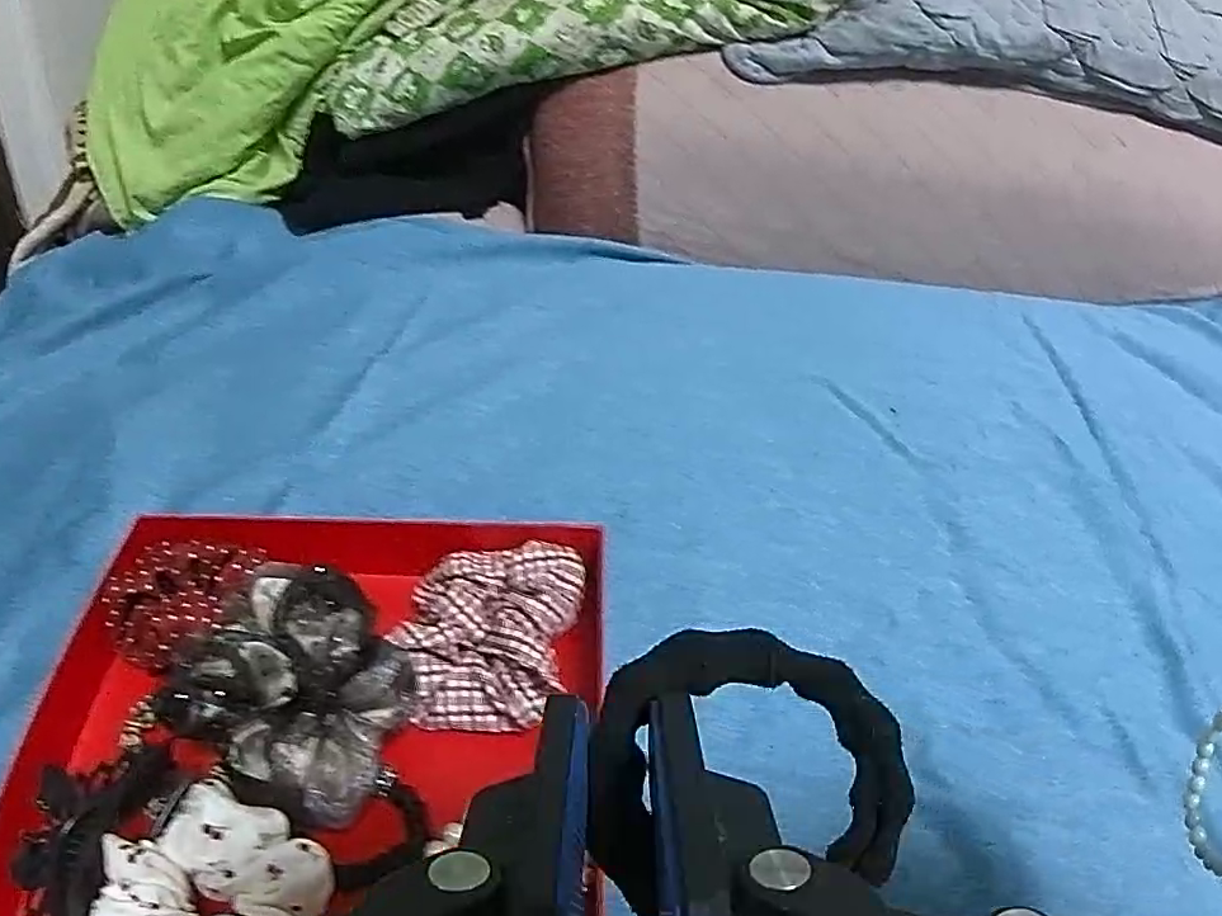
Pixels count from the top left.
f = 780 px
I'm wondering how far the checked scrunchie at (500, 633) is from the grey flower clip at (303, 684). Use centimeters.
8 centimeters
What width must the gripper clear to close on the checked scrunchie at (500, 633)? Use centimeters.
7 centimeters
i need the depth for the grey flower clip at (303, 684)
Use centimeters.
25 centimeters
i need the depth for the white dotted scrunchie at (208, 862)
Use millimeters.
211 millimeters
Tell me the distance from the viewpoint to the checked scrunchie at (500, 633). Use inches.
12 inches
